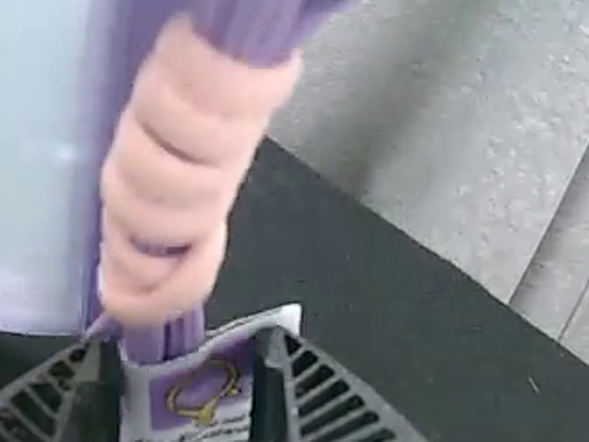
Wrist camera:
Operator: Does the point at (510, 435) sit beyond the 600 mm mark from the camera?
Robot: no
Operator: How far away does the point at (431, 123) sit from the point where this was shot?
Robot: approximately 640 mm
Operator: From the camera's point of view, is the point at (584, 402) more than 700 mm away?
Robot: no
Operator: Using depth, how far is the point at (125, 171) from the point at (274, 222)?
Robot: approximately 245 mm
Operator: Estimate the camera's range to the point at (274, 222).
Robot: approximately 359 mm
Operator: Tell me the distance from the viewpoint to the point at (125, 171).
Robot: approximately 115 mm
